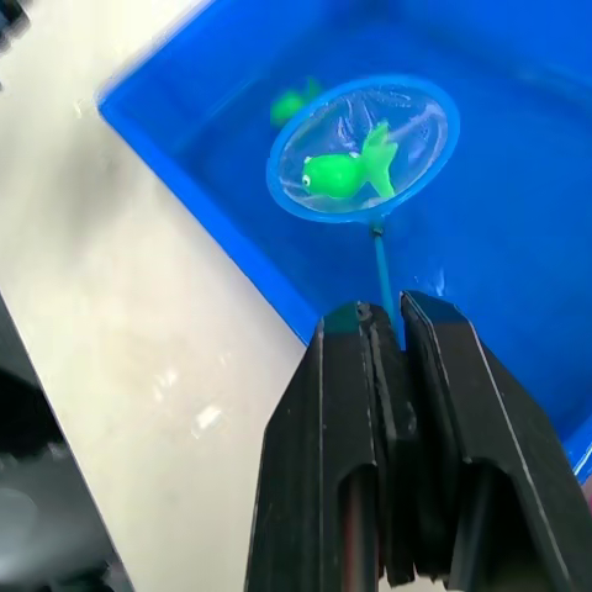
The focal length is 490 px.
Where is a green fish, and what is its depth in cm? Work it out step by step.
Position in the image: (345, 169)
Opposite edges: (312, 194), (393, 156)
Span in the image = √((393 − 312)² + (194 − 156)²) = 89 px
Real span ≈ 3.7 cm
Distance = focal length × real span / span in the image = 490 × 3.7 / 89 = 20.4 cm
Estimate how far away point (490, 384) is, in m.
0.064
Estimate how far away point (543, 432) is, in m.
0.059
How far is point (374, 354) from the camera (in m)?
0.072
